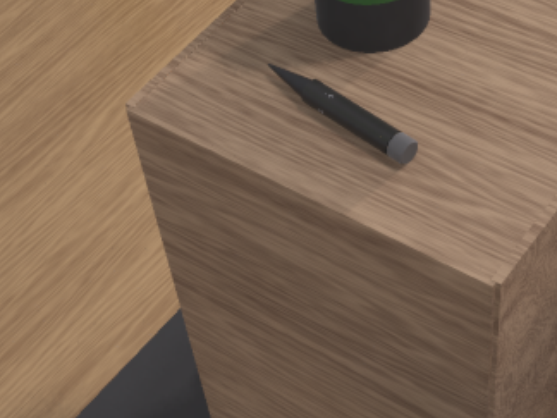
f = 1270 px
How far is the marker at 351,116 from where the picture was taken?
a) 129.3 cm
b) 77.4 cm
b) 77.4 cm

So is the spot at 403,7 further from the camera than 50 cm, would you say?
a) Yes
b) No
a) Yes

Please report the distance between the lens and the spot at 372,403.
a) 386.4 cm
b) 42.4 cm
c) 185.1 cm
d) 88.6 cm
d) 88.6 cm

Find the distance between the spot at 128,143 and the camera.
a) 148.2 cm
b) 257.5 cm
b) 257.5 cm

i need the depth for the spot at 440,86
a) 31.4 cm
b) 80.4 cm
c) 19.6 cm
d) 50.2 cm
b) 80.4 cm

How far is the spot at 372,403 from the marker at 351,116?
a) 66.4 cm
b) 38.6 cm
c) 22.4 cm
c) 22.4 cm

